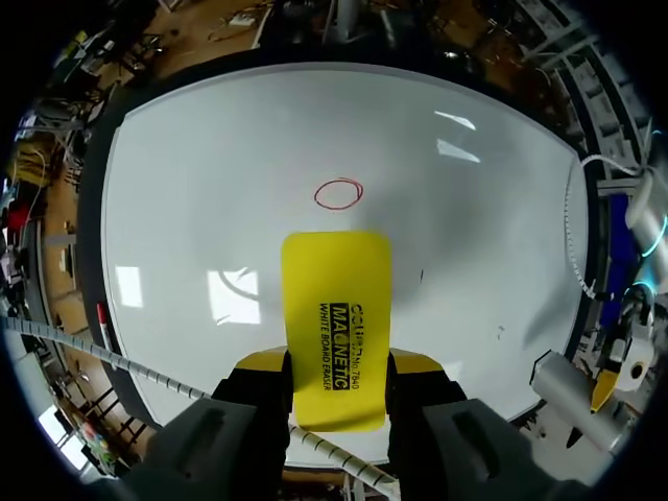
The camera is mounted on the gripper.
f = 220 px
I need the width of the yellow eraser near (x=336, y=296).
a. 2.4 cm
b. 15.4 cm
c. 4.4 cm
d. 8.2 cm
c.
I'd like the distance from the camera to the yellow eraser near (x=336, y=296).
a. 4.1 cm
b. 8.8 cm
b.
